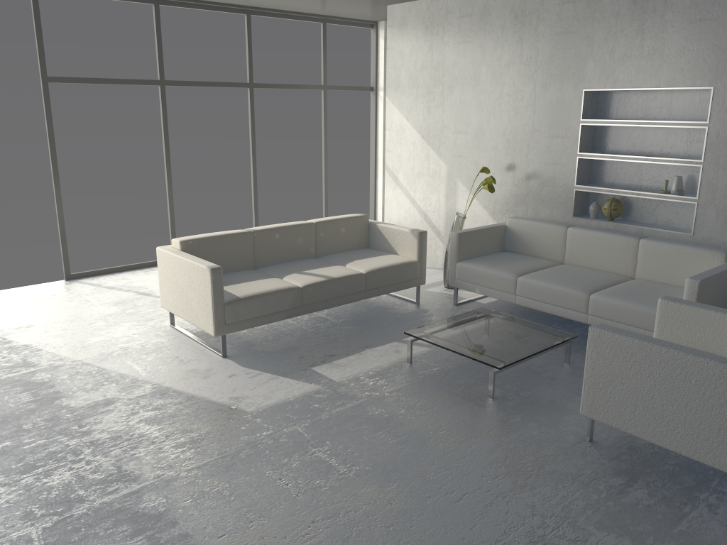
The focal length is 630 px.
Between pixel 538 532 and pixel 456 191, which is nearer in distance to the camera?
pixel 538 532

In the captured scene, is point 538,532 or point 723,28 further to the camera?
point 723,28

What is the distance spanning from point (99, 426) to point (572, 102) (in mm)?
3995

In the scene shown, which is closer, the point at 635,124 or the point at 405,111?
the point at 635,124

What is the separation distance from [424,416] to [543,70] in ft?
10.3

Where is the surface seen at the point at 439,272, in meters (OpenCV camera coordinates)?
(0.73, 0.00, 6.06)

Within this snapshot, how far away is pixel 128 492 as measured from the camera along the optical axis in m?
2.58

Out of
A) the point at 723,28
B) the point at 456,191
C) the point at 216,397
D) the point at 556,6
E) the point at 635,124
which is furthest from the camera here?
the point at 456,191

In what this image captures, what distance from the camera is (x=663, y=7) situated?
4.26 metres

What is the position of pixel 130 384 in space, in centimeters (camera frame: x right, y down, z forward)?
(-132, 64, 358)

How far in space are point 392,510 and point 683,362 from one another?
51.1 inches

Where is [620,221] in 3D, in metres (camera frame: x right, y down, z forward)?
(1.99, -0.40, 4.88)

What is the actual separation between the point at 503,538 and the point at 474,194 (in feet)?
11.3

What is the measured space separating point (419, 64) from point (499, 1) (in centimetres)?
101

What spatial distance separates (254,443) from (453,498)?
97cm

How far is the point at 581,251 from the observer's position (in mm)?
4747

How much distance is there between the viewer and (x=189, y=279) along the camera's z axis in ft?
13.2

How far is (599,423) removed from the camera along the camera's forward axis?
3168mm

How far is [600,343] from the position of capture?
2.78m

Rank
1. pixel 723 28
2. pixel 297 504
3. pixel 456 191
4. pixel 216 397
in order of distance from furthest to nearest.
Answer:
pixel 456 191 > pixel 723 28 > pixel 216 397 > pixel 297 504

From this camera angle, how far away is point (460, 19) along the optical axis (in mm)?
5543

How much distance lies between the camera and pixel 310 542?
229cm

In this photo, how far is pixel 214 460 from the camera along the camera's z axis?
2815 millimetres
